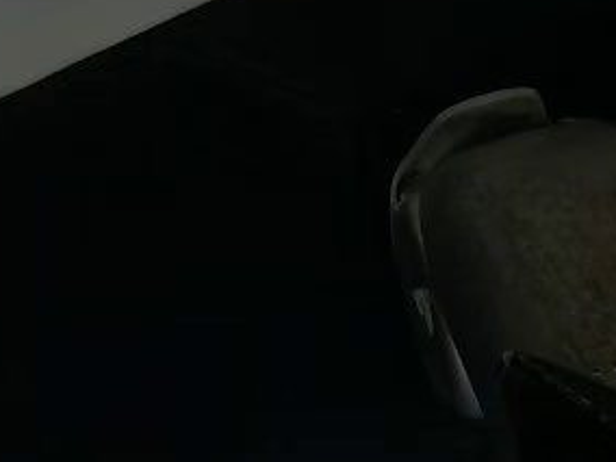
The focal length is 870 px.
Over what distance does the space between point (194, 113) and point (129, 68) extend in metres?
0.036

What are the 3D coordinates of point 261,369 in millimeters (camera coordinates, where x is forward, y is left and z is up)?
(432, 23, -69)

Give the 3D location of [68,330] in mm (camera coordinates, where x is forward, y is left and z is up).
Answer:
(409, 116, -48)

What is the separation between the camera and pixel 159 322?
0.418 m

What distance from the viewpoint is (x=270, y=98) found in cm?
41.4

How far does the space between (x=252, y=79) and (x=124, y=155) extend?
0.227 ft

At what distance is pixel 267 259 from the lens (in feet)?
1.391

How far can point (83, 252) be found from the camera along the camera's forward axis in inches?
15.93

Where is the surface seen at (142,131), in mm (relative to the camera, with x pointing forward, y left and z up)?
(403, 77, 46)

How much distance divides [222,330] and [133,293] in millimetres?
47

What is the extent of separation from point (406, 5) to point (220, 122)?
4.02 inches

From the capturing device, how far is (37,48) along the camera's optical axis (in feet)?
1.266

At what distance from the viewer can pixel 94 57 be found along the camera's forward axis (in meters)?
0.392

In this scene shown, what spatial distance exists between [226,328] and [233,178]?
0.240 ft

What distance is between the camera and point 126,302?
16.25 inches

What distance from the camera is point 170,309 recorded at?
1.370 ft

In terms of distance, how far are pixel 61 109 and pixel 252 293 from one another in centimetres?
12.6

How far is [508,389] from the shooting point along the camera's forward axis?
0.364ft
